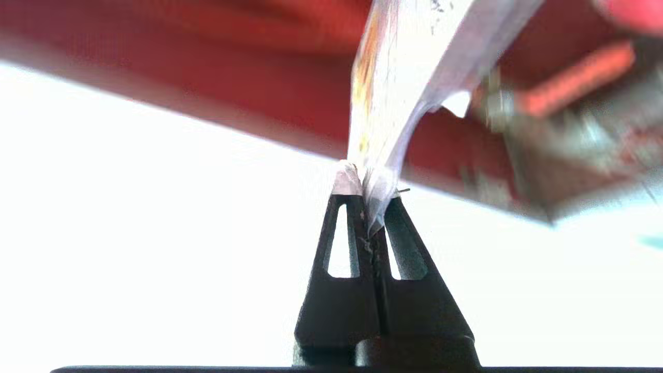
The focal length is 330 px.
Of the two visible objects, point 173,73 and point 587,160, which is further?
point 587,160

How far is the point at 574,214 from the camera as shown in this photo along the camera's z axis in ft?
1.132

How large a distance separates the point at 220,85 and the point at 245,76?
2.5 cm

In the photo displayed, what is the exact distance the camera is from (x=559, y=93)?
249 millimetres

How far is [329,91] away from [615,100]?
0.266m

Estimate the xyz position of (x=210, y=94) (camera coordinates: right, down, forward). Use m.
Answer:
(-0.100, -0.076, 0.274)

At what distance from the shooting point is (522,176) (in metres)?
0.419

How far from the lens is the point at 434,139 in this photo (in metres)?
0.395

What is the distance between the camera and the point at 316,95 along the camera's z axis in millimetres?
327

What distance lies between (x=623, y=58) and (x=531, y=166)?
0.717 ft

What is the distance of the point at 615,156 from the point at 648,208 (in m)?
0.061

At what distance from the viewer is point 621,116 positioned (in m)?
0.313

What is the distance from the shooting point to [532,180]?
40.6cm

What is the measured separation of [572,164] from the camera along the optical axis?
37.4cm

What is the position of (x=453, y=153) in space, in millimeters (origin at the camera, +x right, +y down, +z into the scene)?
(137, -40, 392)

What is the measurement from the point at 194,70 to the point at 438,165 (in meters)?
0.258

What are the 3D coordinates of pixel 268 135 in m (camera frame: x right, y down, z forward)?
(-0.055, -0.044, 0.281)

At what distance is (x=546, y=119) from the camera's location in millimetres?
327

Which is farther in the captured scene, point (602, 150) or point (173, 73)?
point (602, 150)

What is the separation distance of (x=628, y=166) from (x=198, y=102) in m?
0.398
